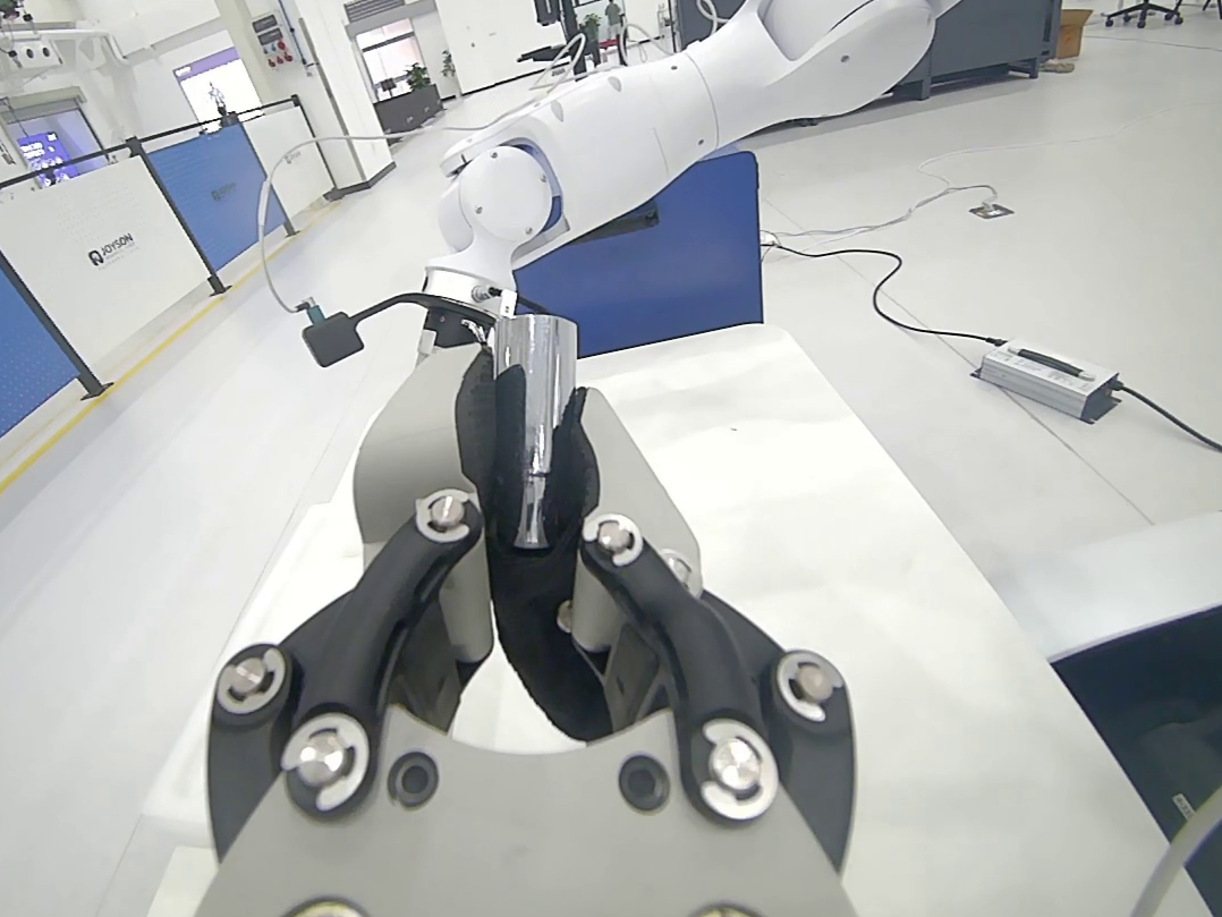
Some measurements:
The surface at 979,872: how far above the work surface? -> 0.000 meters.
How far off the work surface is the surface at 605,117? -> 0.330 meters.
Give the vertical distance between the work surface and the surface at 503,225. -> 0.275 meters.
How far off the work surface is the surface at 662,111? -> 0.324 meters.
